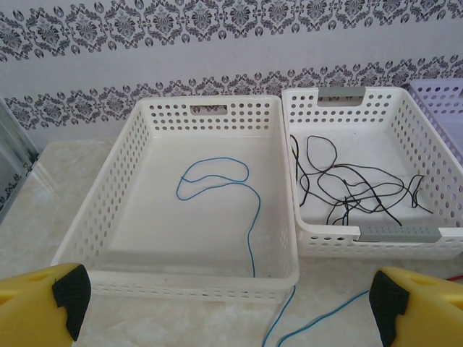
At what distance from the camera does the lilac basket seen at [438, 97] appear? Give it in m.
0.505 m.
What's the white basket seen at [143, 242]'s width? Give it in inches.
9.9 in.
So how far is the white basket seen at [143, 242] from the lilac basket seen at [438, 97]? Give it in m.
0.558 m.
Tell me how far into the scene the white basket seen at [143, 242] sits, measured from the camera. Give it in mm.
397 mm.
